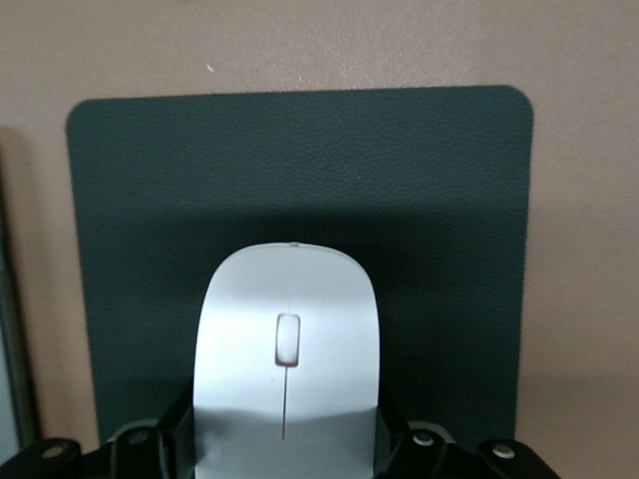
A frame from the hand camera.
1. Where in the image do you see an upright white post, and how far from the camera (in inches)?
This photo doesn't show any upright white post.
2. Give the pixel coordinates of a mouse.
column 285, row 353
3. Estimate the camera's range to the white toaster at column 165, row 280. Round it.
I can't see the white toaster here.
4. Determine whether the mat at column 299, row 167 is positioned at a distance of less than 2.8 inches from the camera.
No.
